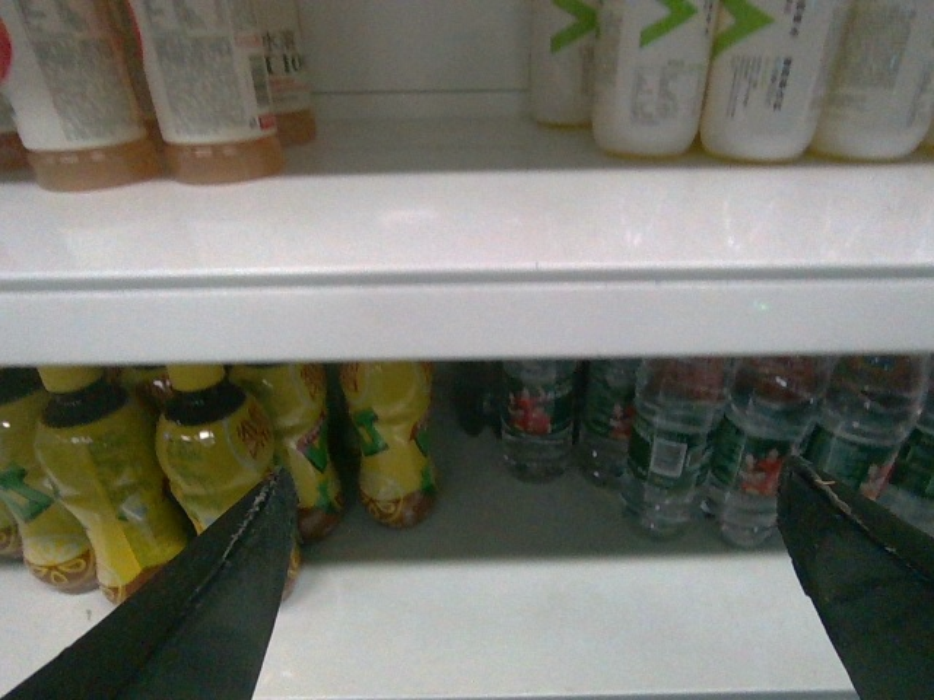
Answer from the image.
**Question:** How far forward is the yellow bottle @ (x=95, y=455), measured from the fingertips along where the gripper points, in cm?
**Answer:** About 19.5 cm.

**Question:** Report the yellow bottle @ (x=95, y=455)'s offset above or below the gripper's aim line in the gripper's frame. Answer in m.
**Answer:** 0.150 m down.

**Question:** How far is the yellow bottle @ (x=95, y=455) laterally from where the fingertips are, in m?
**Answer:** 0.233 m left.

